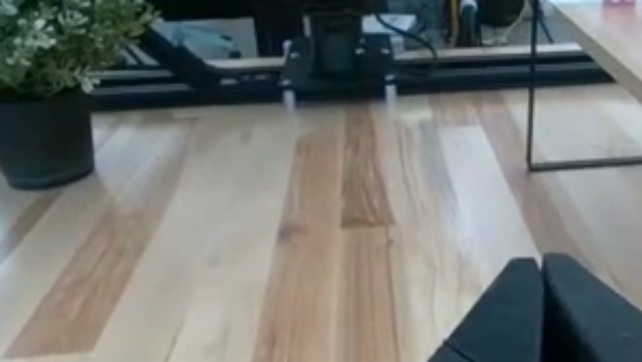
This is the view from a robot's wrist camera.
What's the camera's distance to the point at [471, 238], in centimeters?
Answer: Roughly 46.9 cm from the viewpoint.
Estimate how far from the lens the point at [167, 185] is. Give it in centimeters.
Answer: It's roughly 60.1 cm from the lens.
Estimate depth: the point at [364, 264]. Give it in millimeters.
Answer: I'd say 457 mm.
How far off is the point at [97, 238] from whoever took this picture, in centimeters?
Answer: 52.9 cm.
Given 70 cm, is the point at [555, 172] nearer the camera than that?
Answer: yes
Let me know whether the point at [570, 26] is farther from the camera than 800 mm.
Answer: no
